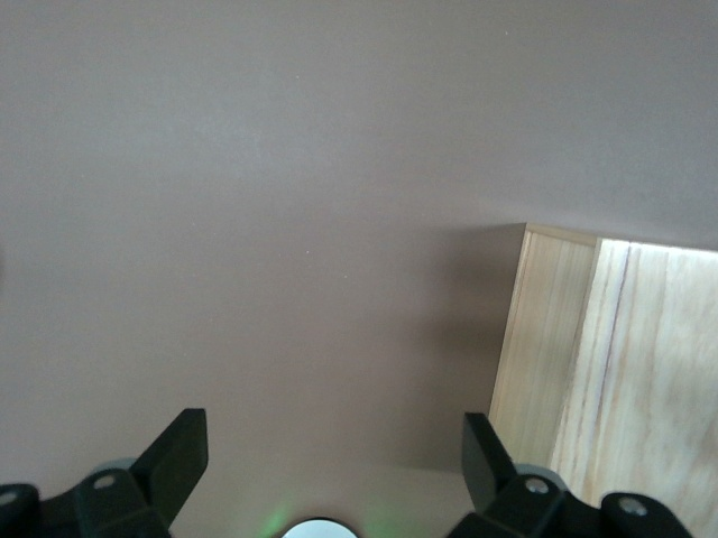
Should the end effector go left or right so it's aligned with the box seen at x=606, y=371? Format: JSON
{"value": "right"}

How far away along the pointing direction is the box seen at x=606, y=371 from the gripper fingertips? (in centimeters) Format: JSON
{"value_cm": 27}

